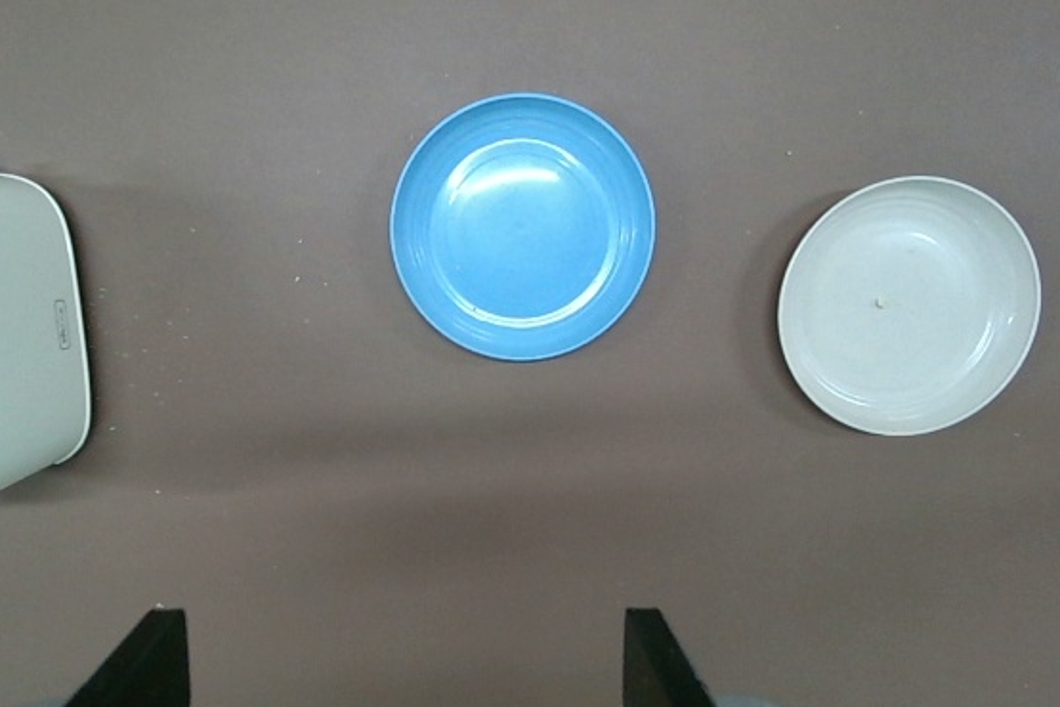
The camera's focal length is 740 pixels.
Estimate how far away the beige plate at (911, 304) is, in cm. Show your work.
Real size ≈ 19.7 cm
Edge pixels: (909, 176), (909, 434)
Apparent size = 434 − 176 = 258 px
Distance = focal length × real size ÷ apparent size = 740 × 19.7 ÷ 258 = 56.5 cm
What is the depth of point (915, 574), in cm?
60.5
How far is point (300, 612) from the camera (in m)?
0.625
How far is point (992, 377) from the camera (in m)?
0.562
